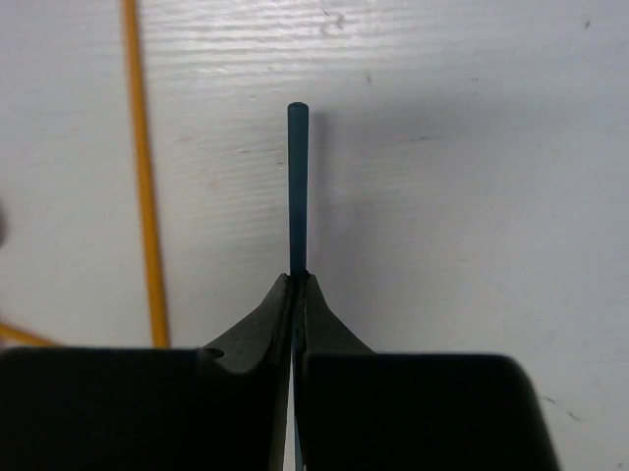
Figure out whether the slim dark grey-blue utensil at (298, 181) or the spot at pixel (340, 261) is nearer the camera. -> the slim dark grey-blue utensil at (298, 181)
Figure out whether the spot at pixel (369, 93) or the spot at pixel (493, 305) is nearer the camera. -> the spot at pixel (369, 93)
Figure out whether the spot at pixel (231, 352) or the spot at pixel (264, 197) is nearer the camera. -> the spot at pixel (231, 352)
Does the gap between the lens and the spot at pixel (433, 39) exceed 0.07 metres? Answer yes or no. -> yes
